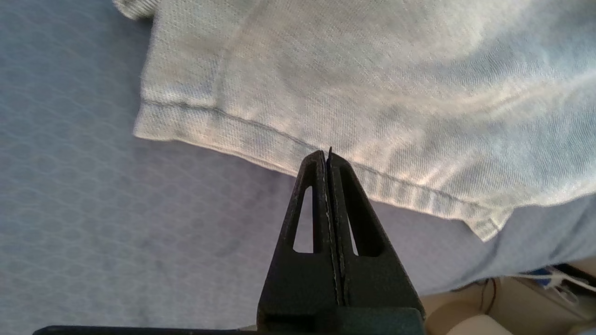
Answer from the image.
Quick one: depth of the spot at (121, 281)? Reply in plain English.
Estimated at 14.7 cm.
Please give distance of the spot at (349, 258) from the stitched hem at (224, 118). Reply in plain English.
About 8.9 cm, straight-line.
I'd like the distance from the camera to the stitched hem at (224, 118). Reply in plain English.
13.8 cm, roughly.
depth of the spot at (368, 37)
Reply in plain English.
14.7 cm from the camera.
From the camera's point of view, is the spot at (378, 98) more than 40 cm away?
no
